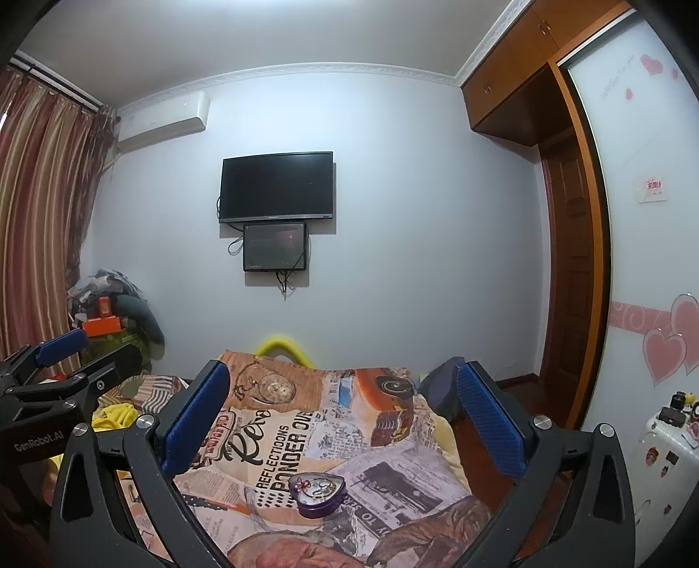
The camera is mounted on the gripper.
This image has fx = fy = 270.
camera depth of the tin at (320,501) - 34.4 cm
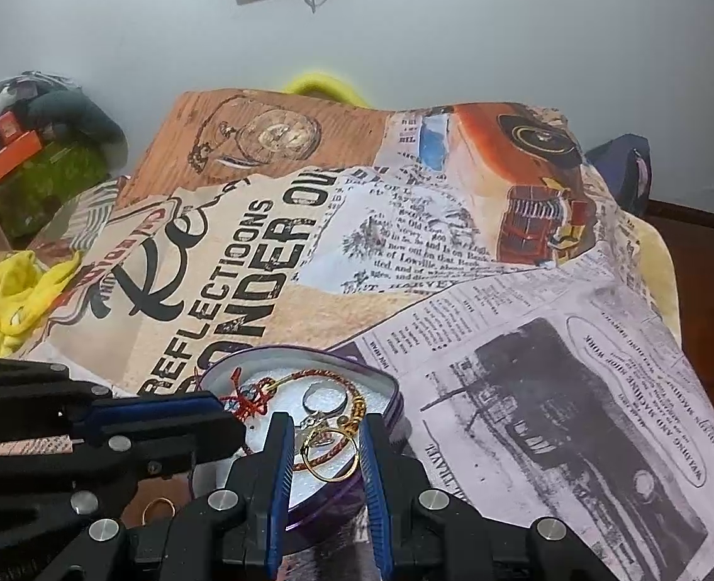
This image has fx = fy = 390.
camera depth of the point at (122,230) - 48.1 cm
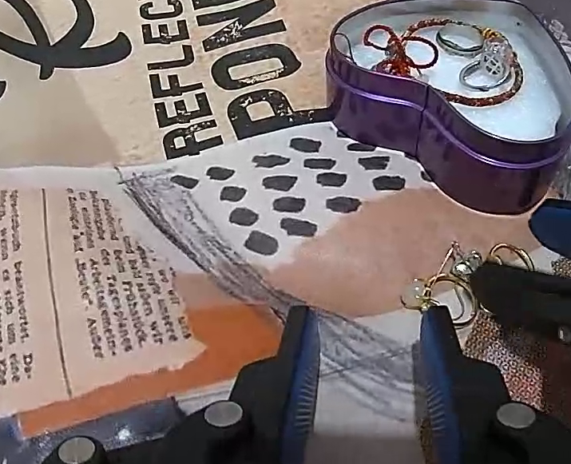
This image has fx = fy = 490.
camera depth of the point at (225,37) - 22.8 cm
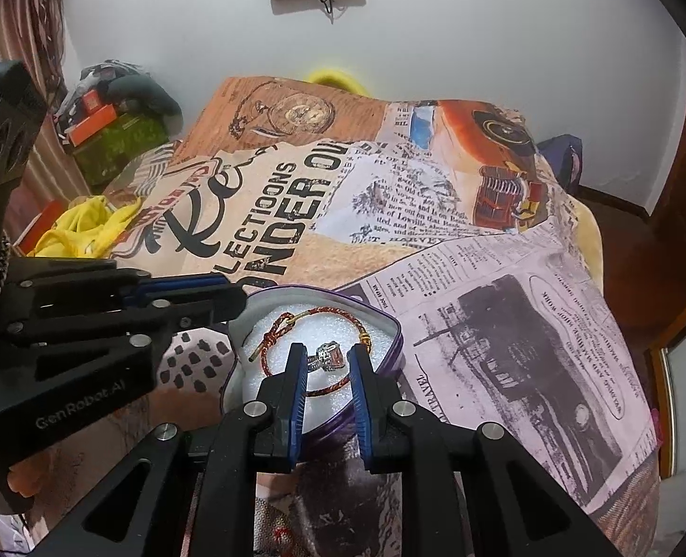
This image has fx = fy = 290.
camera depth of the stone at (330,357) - 15.2 cm
